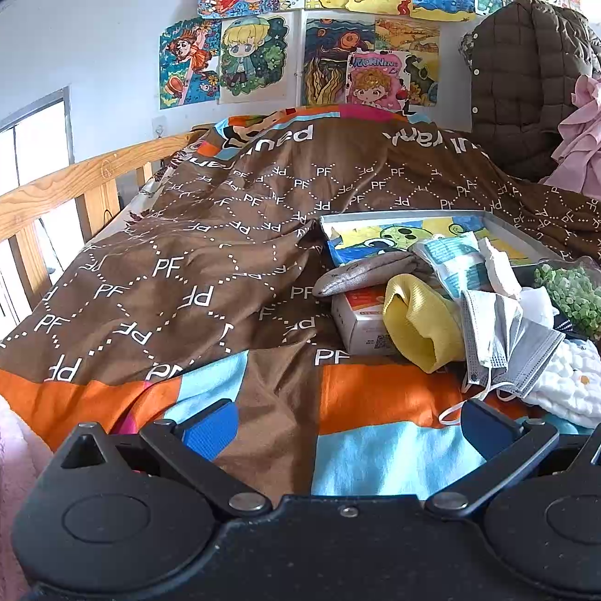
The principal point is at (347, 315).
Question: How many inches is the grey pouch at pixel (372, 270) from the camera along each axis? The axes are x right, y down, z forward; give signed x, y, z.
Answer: (0.9, -1.9, 13.5)

